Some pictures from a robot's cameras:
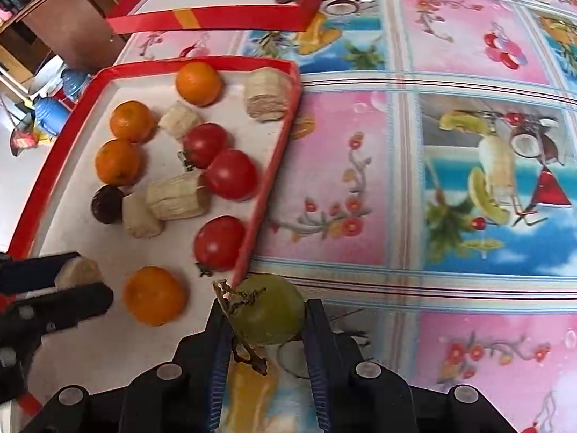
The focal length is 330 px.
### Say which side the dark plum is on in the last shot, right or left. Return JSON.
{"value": "left"}

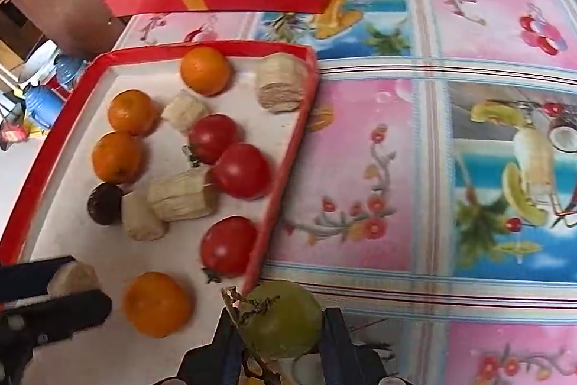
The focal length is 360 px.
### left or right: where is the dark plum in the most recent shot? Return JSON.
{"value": "left"}

